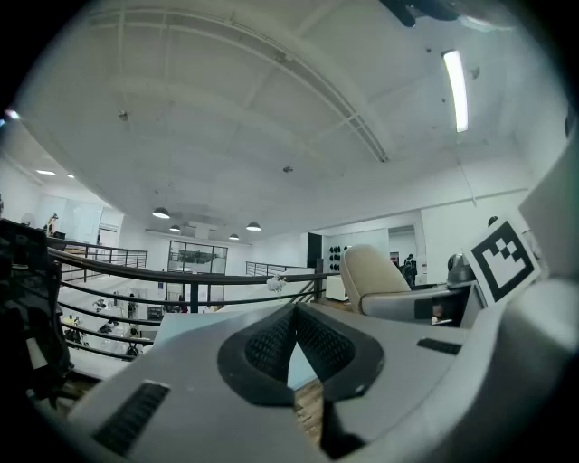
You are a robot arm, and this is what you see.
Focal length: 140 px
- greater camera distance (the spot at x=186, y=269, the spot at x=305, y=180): The spot at x=186, y=269.
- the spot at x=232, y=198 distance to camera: 14.6 ft.
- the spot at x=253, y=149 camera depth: 8.7 ft.
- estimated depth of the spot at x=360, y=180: 9.6 ft.
